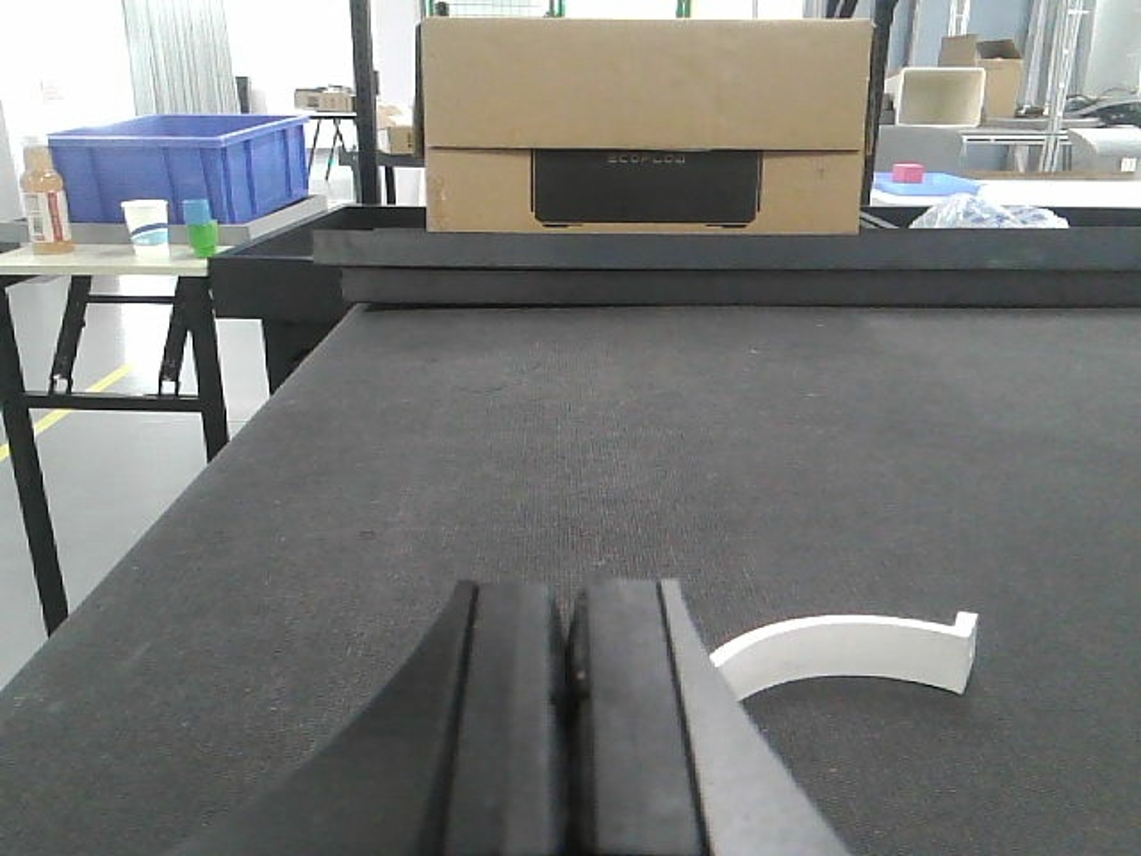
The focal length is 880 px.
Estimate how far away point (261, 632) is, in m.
0.399
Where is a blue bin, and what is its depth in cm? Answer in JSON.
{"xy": [179, 164], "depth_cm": 143.6}
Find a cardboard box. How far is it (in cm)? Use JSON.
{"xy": [640, 125], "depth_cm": 91.0}
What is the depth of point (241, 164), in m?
1.497
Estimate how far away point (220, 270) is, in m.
1.309
